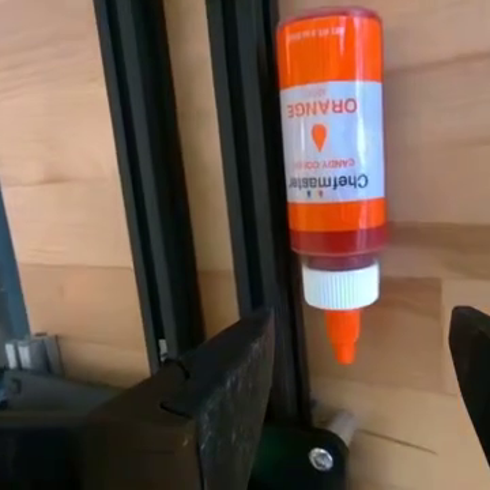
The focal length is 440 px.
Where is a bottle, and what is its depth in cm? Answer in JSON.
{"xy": [330, 40], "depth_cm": 14.4}
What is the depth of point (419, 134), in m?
0.167
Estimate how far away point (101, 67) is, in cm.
21.6
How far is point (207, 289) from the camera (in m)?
0.225
